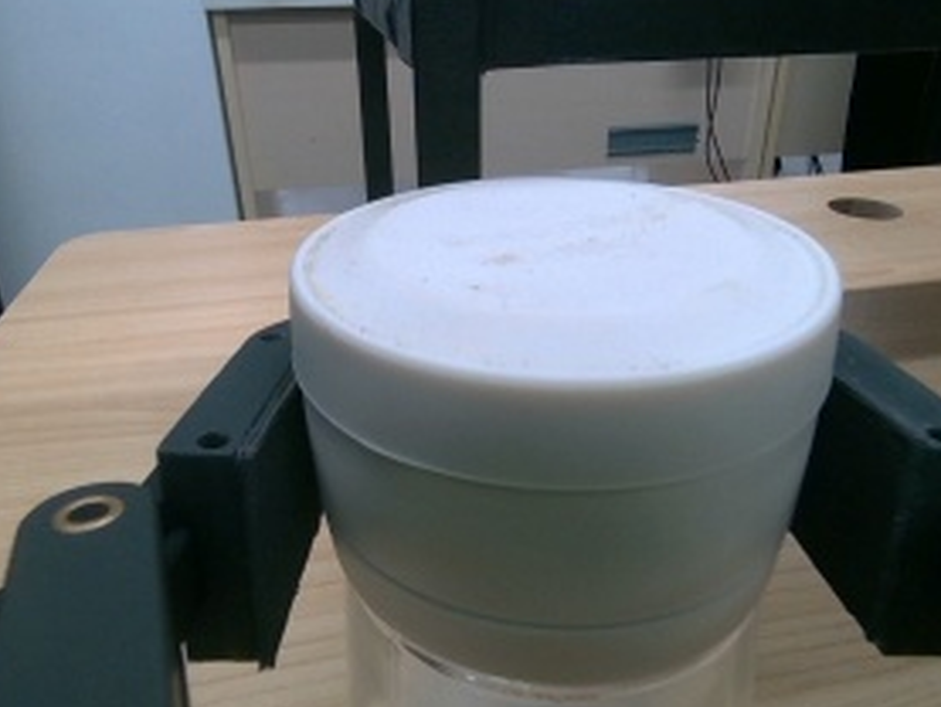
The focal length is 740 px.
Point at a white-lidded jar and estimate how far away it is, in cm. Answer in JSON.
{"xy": [562, 334], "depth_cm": 6.3}
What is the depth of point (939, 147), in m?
1.359
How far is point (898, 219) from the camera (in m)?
0.485
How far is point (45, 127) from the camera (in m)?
1.297
